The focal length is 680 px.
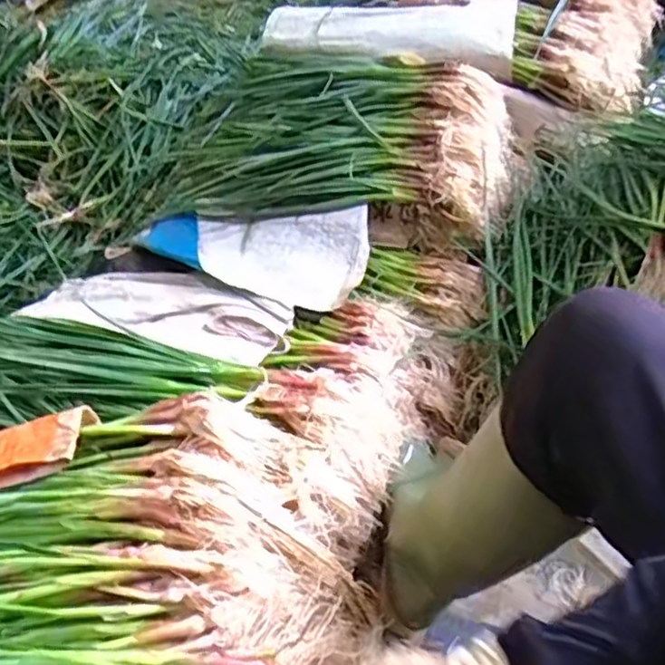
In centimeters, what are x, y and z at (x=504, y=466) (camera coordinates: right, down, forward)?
(14.5, 11.3, 57.8)

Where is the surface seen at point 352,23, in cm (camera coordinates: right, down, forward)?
(4.2, -63.7, 140.7)

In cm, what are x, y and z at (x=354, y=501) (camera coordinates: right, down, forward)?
(2.4, 18.5, 75.0)

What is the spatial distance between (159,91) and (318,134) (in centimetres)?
67.2

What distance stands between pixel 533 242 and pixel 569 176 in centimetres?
12.2

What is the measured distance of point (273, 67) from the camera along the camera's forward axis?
4.348ft

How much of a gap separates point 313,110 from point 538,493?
0.868 m

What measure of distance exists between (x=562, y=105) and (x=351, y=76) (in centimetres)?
39.7

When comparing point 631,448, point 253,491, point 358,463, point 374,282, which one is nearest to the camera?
point 631,448

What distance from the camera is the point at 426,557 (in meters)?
0.697

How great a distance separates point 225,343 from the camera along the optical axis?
3.118 ft

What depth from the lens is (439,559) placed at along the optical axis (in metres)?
0.674

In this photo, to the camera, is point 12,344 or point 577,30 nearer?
point 12,344

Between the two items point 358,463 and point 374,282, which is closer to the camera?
point 358,463

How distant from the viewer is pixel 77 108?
1.590 metres

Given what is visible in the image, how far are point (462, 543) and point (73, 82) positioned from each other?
144.6 cm

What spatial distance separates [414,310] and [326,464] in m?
0.351

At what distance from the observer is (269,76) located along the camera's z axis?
132.0cm

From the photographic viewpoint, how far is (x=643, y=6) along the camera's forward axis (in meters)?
1.469

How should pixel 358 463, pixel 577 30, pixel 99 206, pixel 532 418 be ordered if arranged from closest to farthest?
pixel 532 418 → pixel 358 463 → pixel 577 30 → pixel 99 206

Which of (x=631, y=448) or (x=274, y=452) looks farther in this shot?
(x=274, y=452)

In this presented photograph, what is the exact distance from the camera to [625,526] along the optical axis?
1.517 ft

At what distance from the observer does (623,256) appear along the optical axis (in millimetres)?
884
